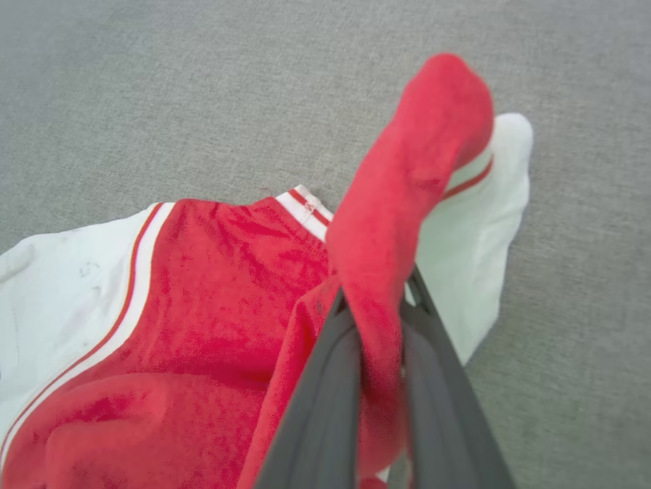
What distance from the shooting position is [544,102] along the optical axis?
0.175 metres

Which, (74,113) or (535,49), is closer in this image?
(535,49)

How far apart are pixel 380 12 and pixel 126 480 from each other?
28.4 cm

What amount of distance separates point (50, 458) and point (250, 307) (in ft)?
0.303

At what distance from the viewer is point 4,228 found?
258mm

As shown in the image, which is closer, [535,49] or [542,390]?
[542,390]

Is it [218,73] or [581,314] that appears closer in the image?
[581,314]

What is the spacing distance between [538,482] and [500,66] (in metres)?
0.210

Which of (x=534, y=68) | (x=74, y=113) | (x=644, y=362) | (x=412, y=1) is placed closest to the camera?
(x=644, y=362)

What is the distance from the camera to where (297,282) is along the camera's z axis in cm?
17.7

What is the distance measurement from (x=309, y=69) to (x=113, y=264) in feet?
0.538

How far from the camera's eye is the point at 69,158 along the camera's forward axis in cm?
26.0

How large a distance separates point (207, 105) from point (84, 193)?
9.7 cm

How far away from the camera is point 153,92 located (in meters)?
0.257

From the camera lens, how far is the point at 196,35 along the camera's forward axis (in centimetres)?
26.7

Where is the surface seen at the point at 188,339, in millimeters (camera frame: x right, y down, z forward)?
(-66, 46, 183)

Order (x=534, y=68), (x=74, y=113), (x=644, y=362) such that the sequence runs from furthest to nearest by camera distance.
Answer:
1. (x=74, y=113)
2. (x=534, y=68)
3. (x=644, y=362)

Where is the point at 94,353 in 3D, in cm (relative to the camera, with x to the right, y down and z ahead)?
(-12.0, 5.7, 20.0)

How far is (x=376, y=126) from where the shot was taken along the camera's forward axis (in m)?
0.198

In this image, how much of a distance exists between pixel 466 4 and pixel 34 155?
0.316 metres

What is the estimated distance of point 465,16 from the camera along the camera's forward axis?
0.693 ft

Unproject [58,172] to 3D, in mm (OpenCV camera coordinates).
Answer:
(-179, -49, 258)

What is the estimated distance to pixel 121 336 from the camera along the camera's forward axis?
198 millimetres
